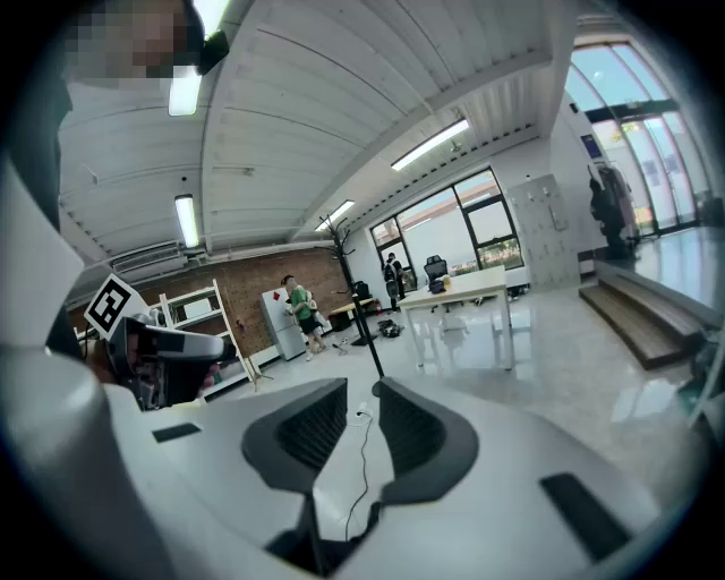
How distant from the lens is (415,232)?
4186 millimetres

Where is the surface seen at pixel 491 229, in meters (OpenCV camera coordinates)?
(2.647, -1.399, 3.007)

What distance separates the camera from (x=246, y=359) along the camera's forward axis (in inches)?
108.12

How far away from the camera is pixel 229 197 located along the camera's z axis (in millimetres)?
1867

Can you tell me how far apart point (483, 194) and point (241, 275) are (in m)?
5.55

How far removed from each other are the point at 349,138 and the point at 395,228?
117.18 inches

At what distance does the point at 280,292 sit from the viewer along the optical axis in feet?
11.03

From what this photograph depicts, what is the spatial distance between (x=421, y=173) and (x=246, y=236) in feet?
13.16

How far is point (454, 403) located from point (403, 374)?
0.71m

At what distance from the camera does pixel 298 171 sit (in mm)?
2019

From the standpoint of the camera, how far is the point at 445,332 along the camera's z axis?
7.662 ft

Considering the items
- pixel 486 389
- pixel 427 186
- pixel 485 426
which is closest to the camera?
pixel 485 426

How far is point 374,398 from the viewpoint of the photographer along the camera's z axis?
1465 mm

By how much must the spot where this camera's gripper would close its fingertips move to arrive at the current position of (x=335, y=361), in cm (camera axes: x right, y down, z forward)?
(-46.7, 100.7, 249.8)

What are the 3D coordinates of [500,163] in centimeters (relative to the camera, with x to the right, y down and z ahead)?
(259.1, -254.5, 229.1)

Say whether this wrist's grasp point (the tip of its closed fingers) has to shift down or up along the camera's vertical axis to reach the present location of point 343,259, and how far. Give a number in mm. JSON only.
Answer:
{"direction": "up", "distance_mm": 364}

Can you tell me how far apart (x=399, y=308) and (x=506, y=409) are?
12.711 feet

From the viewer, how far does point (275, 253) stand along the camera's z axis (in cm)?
399.3

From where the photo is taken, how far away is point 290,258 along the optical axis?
13.959 ft

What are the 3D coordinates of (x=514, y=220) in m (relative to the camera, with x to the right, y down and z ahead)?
(2.959, -1.494, 2.593)

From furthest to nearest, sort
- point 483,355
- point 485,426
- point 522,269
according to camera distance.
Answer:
1. point 522,269
2. point 483,355
3. point 485,426

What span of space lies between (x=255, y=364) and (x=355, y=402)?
2394 mm

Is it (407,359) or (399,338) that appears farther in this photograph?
(399,338)

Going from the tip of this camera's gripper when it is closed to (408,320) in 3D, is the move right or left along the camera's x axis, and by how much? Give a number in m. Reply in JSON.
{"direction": "right", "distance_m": 0.443}

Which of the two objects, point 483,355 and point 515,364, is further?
point 483,355

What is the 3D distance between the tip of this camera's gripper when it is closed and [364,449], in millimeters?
1277
